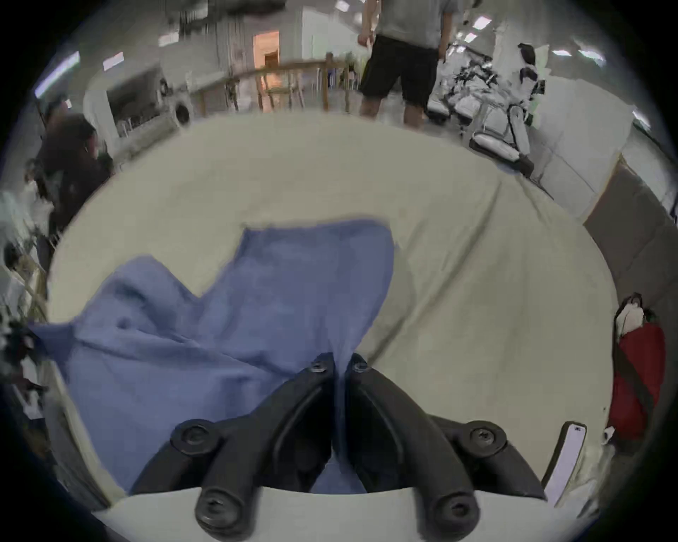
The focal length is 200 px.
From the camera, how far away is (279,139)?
42.3 centimetres

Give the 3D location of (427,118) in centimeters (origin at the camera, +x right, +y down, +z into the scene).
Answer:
(136.8, -235.8, 230.0)

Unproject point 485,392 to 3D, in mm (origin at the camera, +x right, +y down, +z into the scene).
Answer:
(135, 112, 131)

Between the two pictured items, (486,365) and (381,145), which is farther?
(381,145)

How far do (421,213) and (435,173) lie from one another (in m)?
0.159

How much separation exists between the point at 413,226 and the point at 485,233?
0.123 meters

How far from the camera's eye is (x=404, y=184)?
0.300m

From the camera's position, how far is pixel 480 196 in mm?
307

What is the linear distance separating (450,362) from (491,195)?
36.1 cm

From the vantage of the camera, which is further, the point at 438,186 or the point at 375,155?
the point at 375,155

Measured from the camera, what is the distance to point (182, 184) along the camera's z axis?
1.023 ft

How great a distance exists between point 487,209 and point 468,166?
200mm

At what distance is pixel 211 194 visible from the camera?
0.279m

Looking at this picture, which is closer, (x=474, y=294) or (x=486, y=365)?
(x=486, y=365)

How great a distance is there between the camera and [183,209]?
0.261m

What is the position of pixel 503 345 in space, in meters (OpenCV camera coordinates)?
(0.170, 0.077, 0.153)

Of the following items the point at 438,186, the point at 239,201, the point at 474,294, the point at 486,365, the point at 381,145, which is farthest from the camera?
the point at 381,145

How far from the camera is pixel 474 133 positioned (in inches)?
56.46

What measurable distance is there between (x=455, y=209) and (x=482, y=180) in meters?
0.212

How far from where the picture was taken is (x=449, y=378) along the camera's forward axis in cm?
14.3

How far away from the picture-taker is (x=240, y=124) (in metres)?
0.571

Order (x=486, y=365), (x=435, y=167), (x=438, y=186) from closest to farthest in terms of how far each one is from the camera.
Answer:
(x=486, y=365)
(x=438, y=186)
(x=435, y=167)

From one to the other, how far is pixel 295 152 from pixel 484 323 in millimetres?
432
